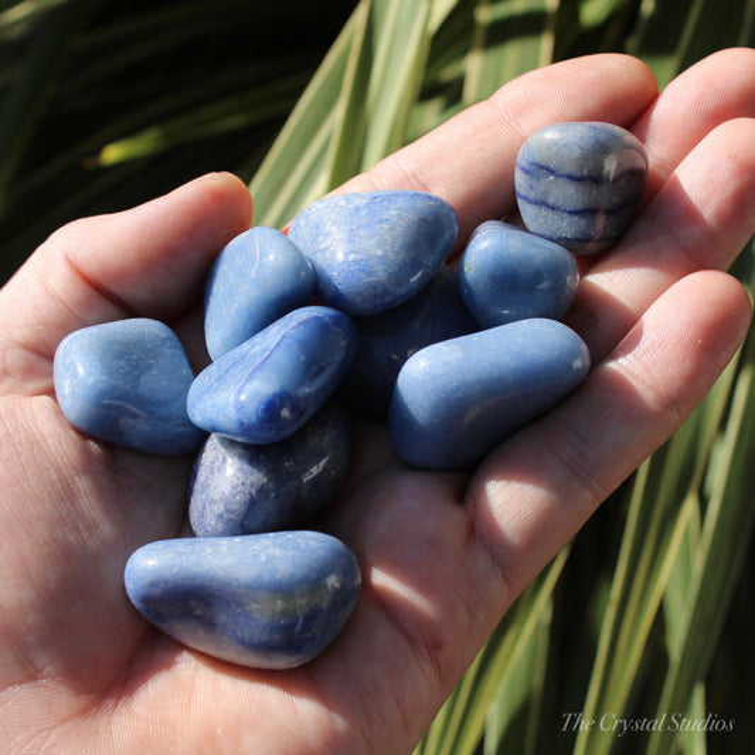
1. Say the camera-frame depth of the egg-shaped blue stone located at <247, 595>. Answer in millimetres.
~200 mm.
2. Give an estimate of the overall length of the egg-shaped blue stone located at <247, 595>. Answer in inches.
~1.3 in.
